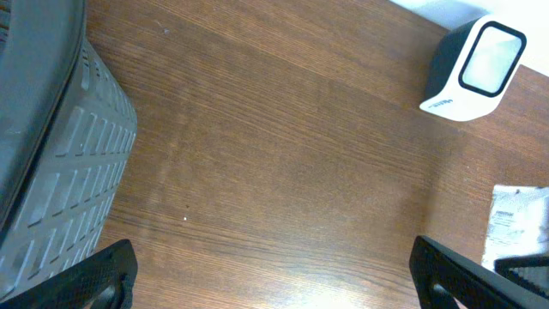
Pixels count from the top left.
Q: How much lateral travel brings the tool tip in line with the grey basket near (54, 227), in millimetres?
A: Maybe 131 mm left.
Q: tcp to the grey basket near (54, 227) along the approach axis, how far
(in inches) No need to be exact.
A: Still 2 in.
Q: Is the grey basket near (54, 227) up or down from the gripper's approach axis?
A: You'd move down.
